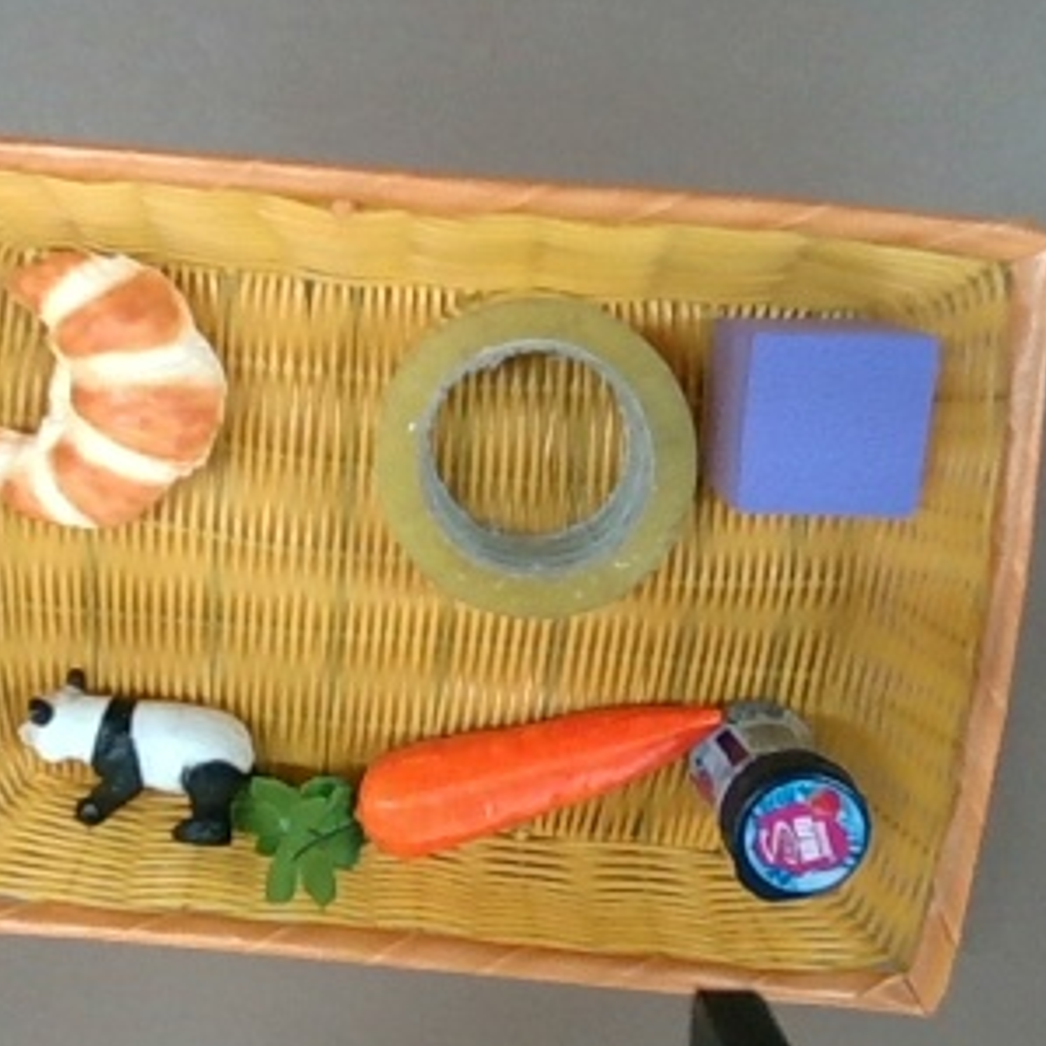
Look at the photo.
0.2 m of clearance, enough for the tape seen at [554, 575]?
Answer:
yep
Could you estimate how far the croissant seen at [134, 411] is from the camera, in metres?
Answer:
Along the camera's viewing axis, the croissant seen at [134, 411] is 0.465 m out.
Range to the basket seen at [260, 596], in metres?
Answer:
Relative to the camera, the basket seen at [260, 596] sits at a depth of 0.532 m.
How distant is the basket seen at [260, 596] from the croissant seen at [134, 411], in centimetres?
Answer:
The distance from the croissant seen at [134, 411] to the basket seen at [260, 596] is 10.1 cm.
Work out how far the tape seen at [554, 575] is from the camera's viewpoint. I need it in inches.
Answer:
The tape seen at [554, 575] sits 18.7 in from the camera.
